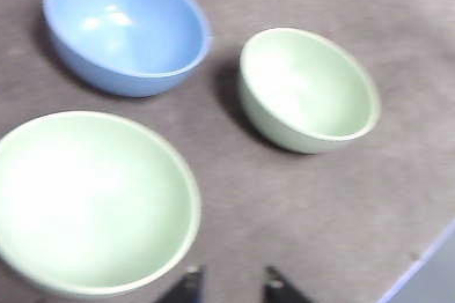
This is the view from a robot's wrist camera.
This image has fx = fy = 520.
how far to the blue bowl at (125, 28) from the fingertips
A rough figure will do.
approx. 0.42 metres

